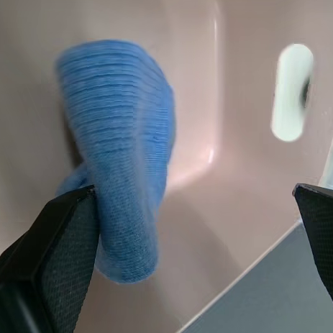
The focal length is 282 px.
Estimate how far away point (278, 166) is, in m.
0.222
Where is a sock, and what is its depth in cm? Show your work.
Pixel: (126, 152)
Endpoints: (115, 40), (116, 281)
Apparent size = √((116 − 115)² + (281 − 40)²) = 241 px
Real size ≈ 8.1 cm
Distance = focal length × real size ÷ apparent size = 282 × 8.1 ÷ 241 = 9.5 cm
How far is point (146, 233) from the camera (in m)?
0.097
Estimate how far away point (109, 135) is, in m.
0.089
